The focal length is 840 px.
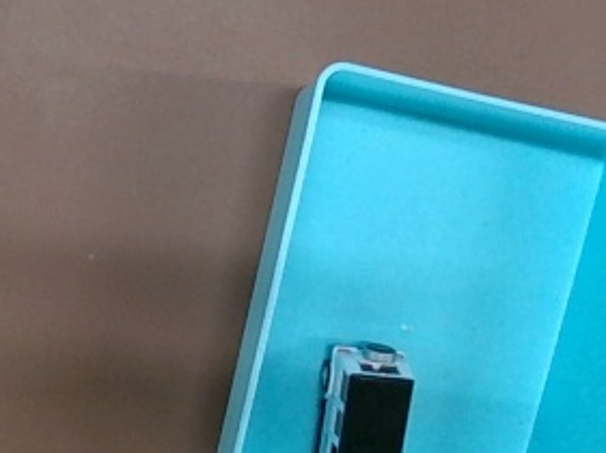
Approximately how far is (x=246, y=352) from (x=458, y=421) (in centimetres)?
17.9

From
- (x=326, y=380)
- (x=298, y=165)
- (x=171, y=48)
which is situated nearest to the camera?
(x=298, y=165)

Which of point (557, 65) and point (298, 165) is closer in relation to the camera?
point (298, 165)

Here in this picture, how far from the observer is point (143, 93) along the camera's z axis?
541mm

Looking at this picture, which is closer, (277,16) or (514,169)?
(277,16)

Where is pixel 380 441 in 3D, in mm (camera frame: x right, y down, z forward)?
(48, 137, 545)

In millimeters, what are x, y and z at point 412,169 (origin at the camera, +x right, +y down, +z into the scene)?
(73, -39, 583)

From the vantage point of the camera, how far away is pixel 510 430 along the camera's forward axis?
62.1 cm

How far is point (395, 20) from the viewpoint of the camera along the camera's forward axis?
1.861 ft

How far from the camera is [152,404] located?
22.46 inches

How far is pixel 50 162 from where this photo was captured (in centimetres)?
53.5

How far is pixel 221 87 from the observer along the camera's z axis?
1.806ft

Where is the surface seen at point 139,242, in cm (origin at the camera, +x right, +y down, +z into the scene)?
(-11.1, 1.1, 55.3)

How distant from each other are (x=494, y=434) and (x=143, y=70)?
357mm

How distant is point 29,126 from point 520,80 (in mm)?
332

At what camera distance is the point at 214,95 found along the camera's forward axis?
55.0cm

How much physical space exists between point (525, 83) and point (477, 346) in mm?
185

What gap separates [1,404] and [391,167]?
1.023ft

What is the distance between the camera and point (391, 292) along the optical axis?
0.59 m

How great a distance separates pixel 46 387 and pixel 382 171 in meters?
0.27

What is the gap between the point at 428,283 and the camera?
1.956 ft

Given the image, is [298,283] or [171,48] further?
[298,283]

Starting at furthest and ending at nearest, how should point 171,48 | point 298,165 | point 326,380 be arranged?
point 326,380 > point 171,48 > point 298,165
